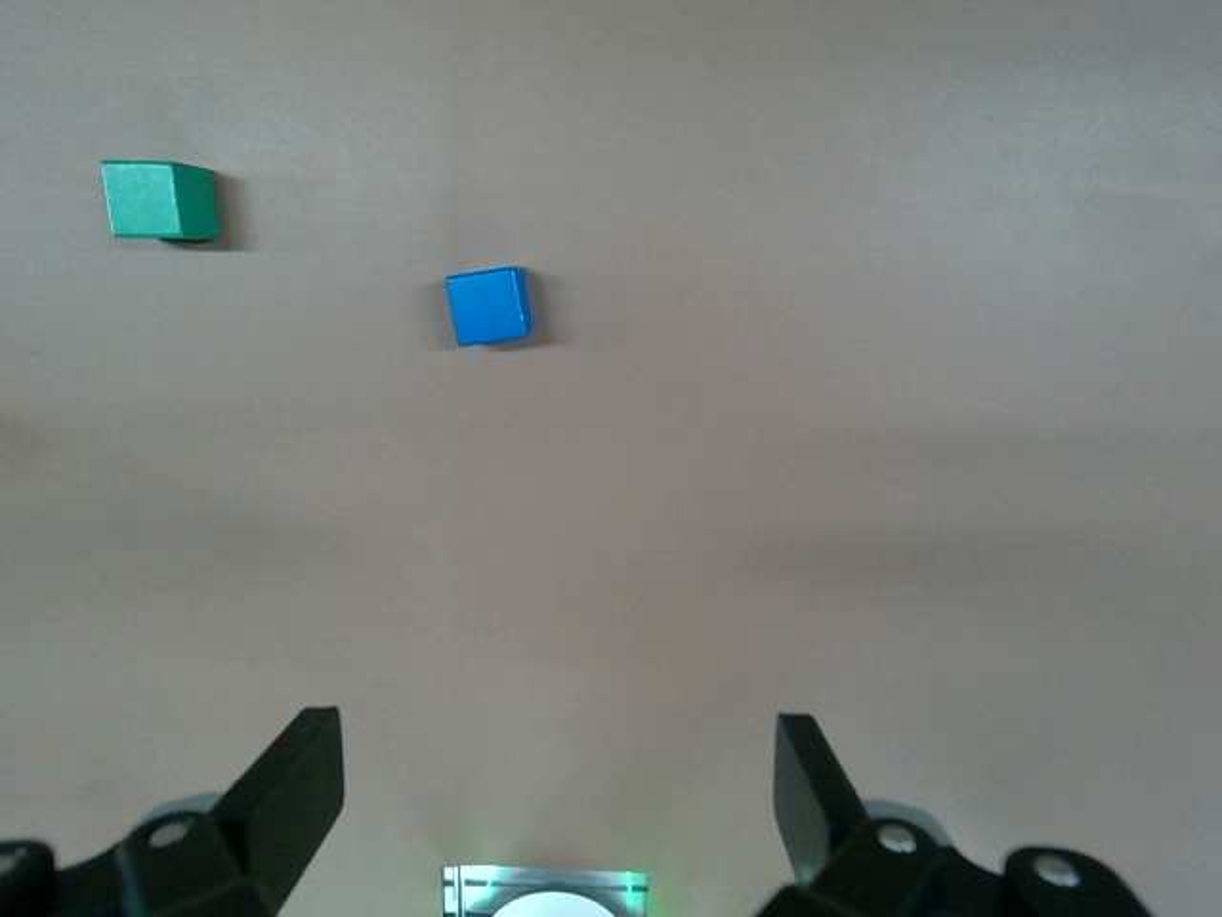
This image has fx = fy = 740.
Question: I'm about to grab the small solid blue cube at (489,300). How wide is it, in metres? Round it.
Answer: 0.05

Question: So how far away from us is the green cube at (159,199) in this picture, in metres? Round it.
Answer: 0.49

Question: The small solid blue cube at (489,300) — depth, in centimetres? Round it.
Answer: 52

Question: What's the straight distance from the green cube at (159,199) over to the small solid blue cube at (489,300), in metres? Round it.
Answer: 0.23

